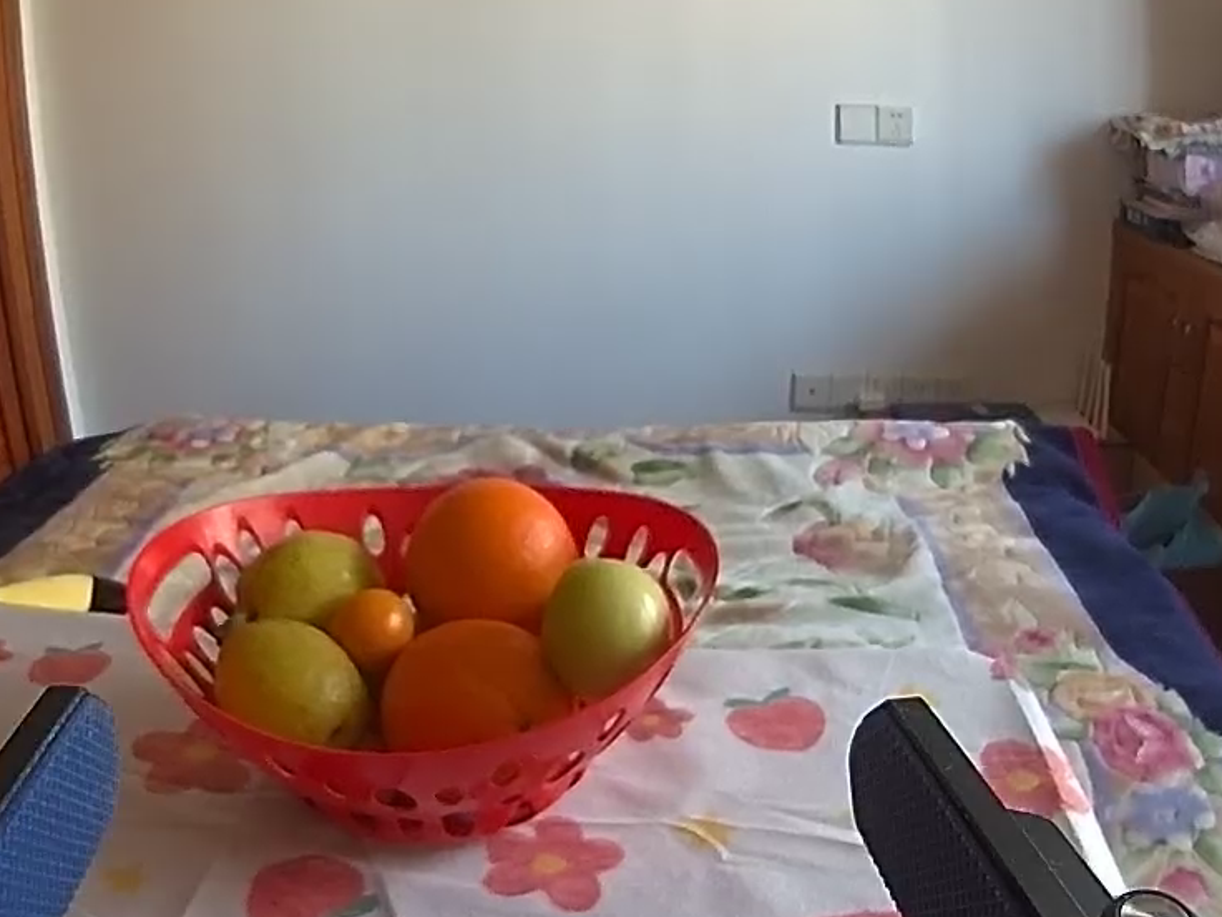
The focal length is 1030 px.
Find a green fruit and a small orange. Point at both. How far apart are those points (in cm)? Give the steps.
Green fruit: at (608, 625), depth: about 37.0 cm
Small orange: at (460, 685), depth: about 37.8 cm
Difference in the image plane: about 6.0 cm
Depth difference = 37.8 - 37.0 = 0.8 cm
Total distance = sqrt(difference in the image plane^2 + depth difference^2) = sqrt(6.0^2 + 0.8^2) = 6.1 cm
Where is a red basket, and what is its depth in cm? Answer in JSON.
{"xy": [424, 798], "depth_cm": 34.4}
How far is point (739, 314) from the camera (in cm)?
221.1
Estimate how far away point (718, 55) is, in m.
2.03
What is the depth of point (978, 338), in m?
2.13
